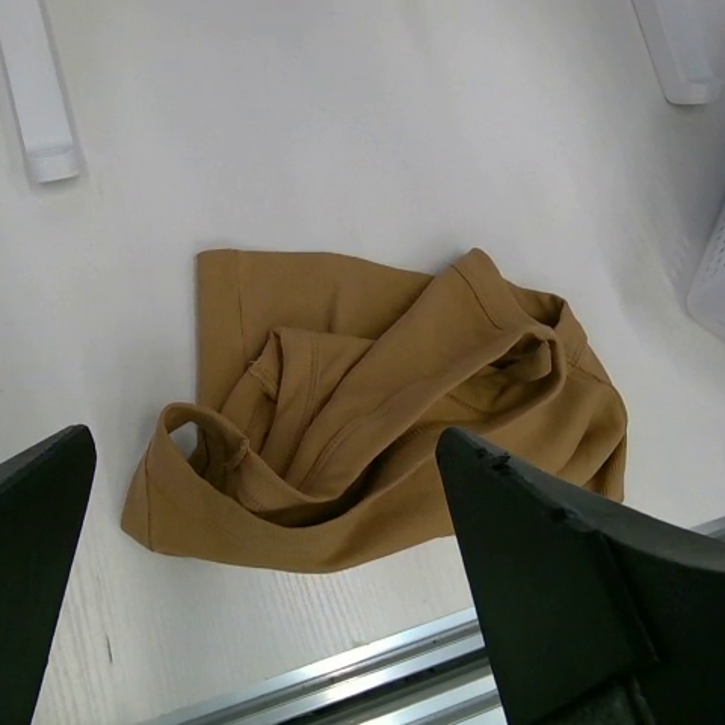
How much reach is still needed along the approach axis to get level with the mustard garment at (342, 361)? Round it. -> 6 inches
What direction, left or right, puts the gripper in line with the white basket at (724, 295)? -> Right
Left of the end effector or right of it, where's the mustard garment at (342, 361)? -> Right
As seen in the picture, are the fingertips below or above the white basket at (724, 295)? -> Below
